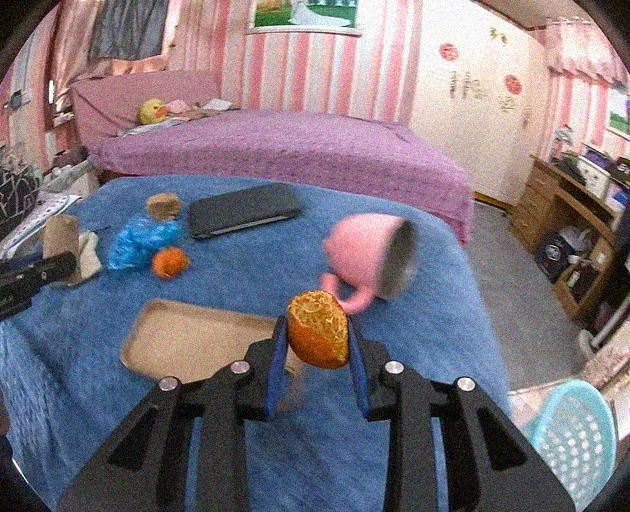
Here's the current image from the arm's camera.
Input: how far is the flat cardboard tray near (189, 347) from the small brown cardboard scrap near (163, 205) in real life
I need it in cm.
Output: 21 centimetres.
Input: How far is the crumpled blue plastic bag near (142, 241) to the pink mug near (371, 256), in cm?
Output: 24 centimetres.
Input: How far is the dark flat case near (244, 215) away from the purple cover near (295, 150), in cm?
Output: 66 centimetres.
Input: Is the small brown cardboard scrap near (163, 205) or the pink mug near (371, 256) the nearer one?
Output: The pink mug.
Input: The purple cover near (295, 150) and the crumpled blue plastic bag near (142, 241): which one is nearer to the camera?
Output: The crumpled blue plastic bag.
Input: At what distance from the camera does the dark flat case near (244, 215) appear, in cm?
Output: 30 centimetres.
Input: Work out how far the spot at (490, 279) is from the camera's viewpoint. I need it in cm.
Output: 109 centimetres.
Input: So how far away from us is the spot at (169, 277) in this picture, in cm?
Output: 22 centimetres.
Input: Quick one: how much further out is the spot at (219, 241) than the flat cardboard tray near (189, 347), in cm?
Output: 12 centimetres.
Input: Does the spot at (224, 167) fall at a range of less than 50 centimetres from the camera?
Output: No.
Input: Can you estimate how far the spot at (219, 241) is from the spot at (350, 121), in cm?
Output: 178 centimetres.
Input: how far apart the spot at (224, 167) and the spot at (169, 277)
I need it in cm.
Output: 83 centimetres.
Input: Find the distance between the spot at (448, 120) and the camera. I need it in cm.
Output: 172 centimetres.
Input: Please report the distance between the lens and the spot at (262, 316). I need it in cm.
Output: 20 centimetres.
